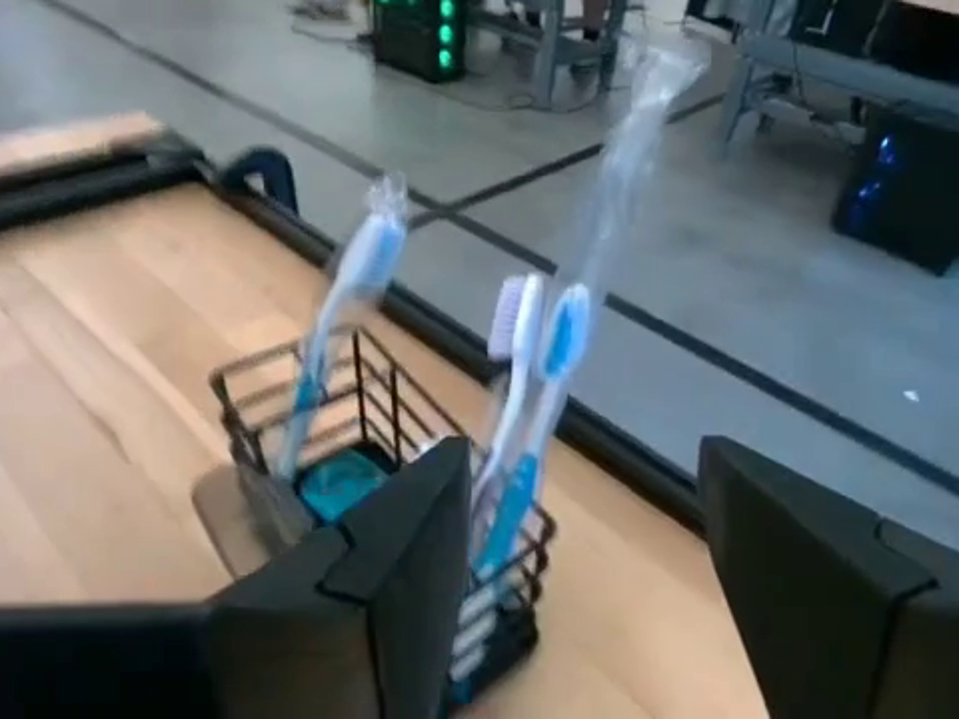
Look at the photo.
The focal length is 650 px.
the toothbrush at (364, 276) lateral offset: left: 7.2 centimetres
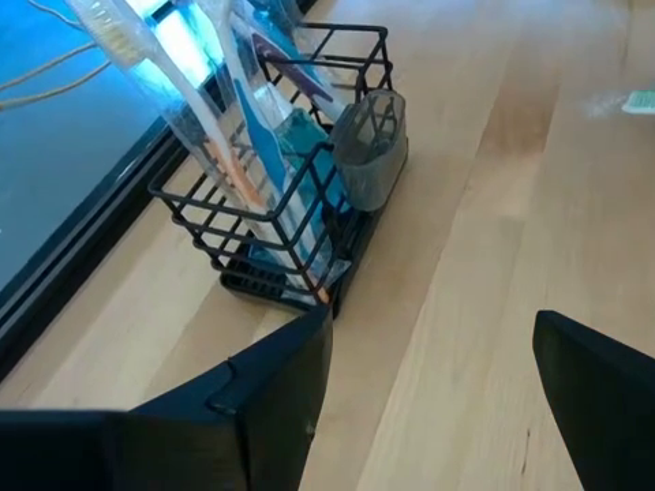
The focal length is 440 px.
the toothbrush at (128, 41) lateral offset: left: 10.7 centimetres
